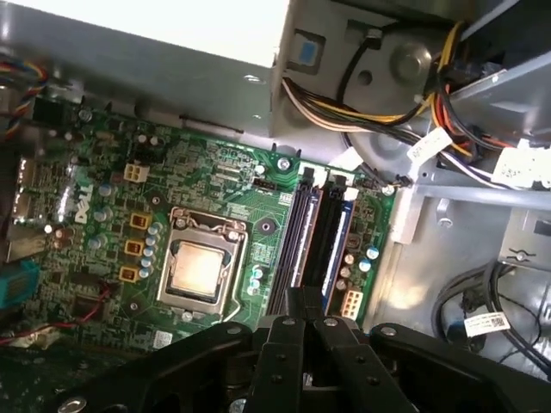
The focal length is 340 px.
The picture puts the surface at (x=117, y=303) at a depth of 0.232 m.
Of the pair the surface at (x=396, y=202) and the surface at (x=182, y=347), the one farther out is the surface at (x=396, y=202).
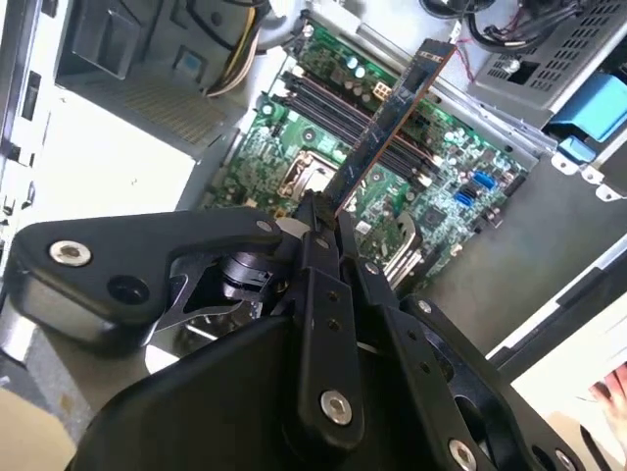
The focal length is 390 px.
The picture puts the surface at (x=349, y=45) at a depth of 0.322 m.
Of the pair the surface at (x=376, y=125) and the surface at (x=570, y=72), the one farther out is the surface at (x=570, y=72).
